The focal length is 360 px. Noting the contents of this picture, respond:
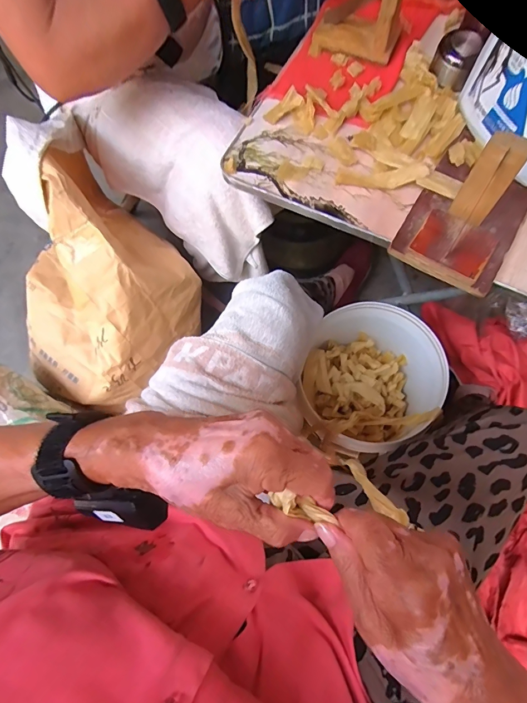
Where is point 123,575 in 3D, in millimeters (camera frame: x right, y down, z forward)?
(-101, 164, 255)

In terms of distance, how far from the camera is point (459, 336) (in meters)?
0.81

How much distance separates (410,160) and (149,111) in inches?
16.43

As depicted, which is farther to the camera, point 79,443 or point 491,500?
point 491,500

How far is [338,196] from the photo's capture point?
1.553 ft

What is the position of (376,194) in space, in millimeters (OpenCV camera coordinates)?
(142, -191, 469)

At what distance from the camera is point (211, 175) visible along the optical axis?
0.57 metres

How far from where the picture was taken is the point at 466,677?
0.15 m

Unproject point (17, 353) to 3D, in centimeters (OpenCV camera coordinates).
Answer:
(-64.7, 1.4, 100.3)

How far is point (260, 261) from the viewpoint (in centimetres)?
72.2

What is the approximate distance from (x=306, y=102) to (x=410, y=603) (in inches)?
22.47

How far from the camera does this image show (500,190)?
1.230 feet

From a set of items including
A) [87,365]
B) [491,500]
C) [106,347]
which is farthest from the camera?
[87,365]

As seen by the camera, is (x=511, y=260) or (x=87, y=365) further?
(x=87, y=365)

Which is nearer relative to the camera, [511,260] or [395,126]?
[511,260]

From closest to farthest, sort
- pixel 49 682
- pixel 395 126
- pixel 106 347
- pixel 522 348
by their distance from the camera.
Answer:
pixel 49 682 → pixel 395 126 → pixel 106 347 → pixel 522 348

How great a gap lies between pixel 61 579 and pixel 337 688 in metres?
0.23

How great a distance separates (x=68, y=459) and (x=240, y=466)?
0.11 m

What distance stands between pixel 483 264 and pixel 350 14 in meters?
0.41

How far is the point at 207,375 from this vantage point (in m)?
0.43

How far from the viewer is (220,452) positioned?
196mm

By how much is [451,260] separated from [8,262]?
1.19 m

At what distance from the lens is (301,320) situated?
527mm
